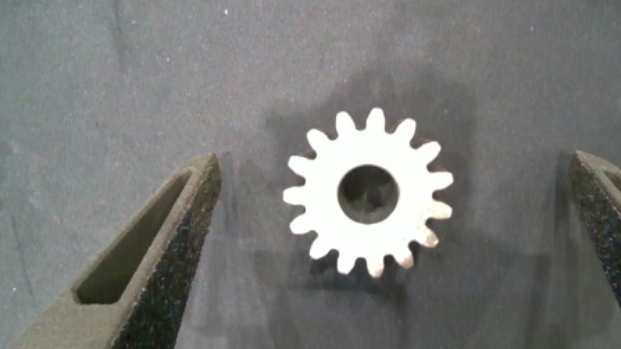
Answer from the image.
Measured from the camera, pixel (563, 295) is 0.13 metres away.
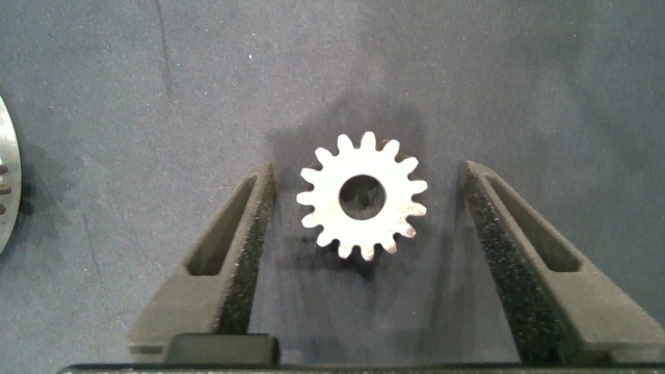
Measured from the camera, pixel (337, 38) is 0.13 metres away.
